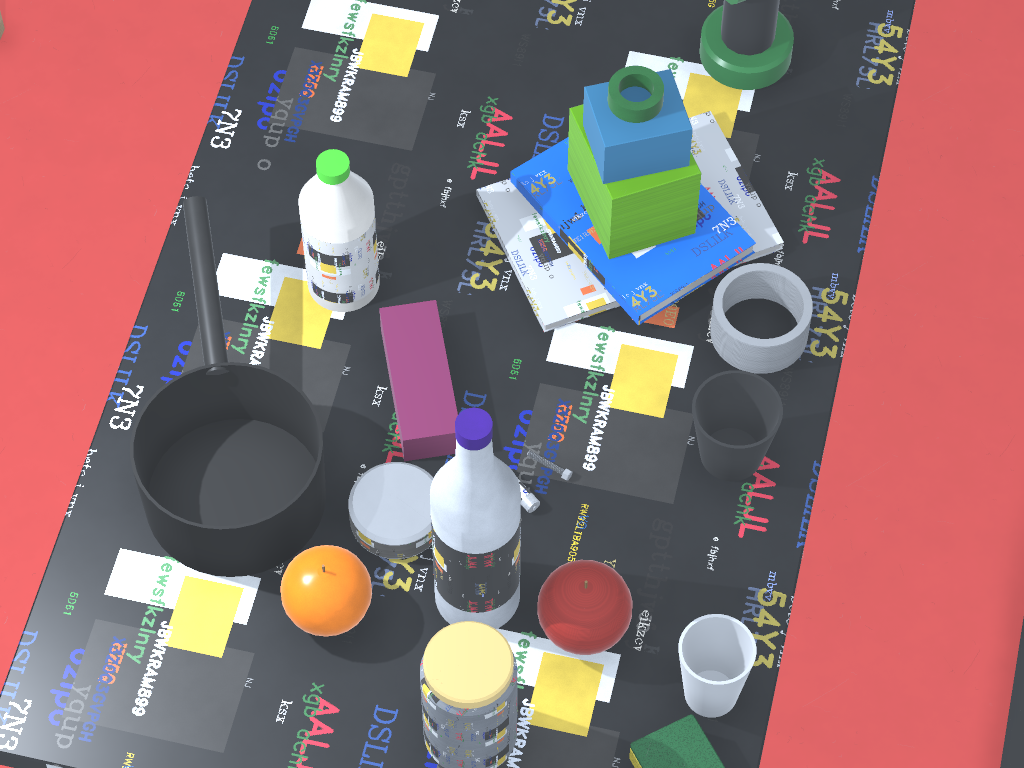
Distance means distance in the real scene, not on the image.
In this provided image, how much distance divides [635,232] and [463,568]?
1.376 feet

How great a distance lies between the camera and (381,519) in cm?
247.2

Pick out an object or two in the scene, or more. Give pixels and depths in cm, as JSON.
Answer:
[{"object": "jar", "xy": [469, 696], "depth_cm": 225.9}]

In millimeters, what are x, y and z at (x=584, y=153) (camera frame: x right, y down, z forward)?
(68, -215, 2589)

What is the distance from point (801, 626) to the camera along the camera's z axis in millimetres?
3493

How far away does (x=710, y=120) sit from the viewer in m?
2.73

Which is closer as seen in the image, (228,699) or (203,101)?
(228,699)

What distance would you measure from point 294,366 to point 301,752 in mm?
392

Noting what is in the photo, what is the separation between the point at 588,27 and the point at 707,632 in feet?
2.36

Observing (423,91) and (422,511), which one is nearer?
(422,511)

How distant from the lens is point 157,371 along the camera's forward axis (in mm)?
2593

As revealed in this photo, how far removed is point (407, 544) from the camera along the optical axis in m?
2.46

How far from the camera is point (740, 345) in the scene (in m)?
2.56

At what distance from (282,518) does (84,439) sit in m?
1.27

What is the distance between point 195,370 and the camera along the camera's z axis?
2.48 meters

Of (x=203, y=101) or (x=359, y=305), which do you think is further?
(x=203, y=101)

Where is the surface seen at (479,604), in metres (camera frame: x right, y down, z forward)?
(-0.028, 0.191, 2.405)

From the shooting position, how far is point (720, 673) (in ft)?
7.96
